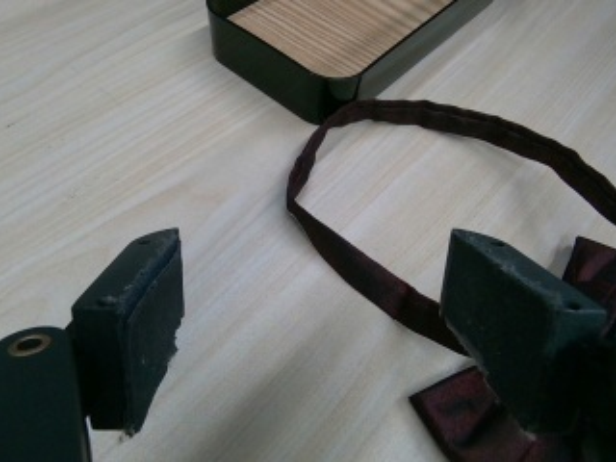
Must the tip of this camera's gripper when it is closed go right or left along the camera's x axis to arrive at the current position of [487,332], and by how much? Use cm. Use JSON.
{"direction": "right", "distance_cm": 3.5}

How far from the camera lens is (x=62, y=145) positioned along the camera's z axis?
192 mm

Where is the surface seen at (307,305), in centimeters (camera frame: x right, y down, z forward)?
(-0.1, 2.9, 16.7)

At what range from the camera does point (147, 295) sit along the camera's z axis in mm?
74

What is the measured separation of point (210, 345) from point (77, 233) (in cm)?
7.6

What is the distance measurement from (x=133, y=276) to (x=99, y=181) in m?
0.13

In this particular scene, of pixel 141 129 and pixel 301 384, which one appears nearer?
pixel 301 384

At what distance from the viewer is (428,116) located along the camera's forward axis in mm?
222

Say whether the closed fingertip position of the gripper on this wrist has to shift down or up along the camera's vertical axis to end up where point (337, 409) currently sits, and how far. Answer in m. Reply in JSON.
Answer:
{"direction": "down", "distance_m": 0.055}

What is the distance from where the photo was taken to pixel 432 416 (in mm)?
147

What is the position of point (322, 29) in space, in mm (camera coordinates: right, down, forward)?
(8, -118, 245)

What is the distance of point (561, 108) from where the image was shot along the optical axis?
9.75 inches

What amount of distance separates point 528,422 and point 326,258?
10.9 centimetres

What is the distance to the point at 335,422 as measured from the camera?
146mm

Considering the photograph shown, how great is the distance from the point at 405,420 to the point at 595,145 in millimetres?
186

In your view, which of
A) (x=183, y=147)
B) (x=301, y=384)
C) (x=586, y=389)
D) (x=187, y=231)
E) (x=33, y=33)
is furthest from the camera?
(x=33, y=33)

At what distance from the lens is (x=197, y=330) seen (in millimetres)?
156

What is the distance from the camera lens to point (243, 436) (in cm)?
13.9

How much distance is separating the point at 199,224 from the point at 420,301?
96 millimetres

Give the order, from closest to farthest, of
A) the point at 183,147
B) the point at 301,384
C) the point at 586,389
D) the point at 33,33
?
the point at 586,389, the point at 301,384, the point at 183,147, the point at 33,33

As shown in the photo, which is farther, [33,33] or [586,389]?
[33,33]

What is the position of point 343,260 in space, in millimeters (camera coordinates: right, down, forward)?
(14, 12, 174)

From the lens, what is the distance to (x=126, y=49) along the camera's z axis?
0.23 m

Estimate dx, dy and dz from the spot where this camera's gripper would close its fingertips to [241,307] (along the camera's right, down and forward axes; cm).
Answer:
(-2.7, 2.2, 4.9)

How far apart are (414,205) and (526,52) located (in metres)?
0.15

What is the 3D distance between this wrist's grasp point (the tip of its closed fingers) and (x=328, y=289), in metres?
0.06

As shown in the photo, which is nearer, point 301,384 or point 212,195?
point 301,384
